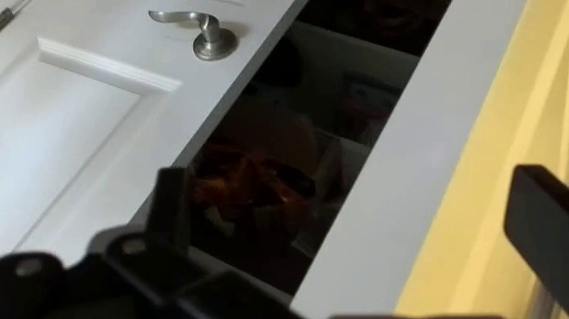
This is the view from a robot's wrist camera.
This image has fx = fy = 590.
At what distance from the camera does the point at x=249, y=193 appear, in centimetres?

From where the picture was taken, the point at x=249, y=193 is about 124.2 cm away.

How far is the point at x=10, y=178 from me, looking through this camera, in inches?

The depth of the point at x=10, y=178 is 31.3 in.

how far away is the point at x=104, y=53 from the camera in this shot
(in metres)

From where the picture was taken, the point at x=104, y=53 is about 0.935 m away.

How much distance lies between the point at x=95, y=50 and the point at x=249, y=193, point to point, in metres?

A string stretched from the point at x=95, y=50 to the point at x=249, y=193 would measure 0.455 m.

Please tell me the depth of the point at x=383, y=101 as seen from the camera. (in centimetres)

The z-distance from the camera to the point at x=383, y=101 is 158.2 cm.

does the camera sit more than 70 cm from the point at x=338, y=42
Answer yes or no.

Yes

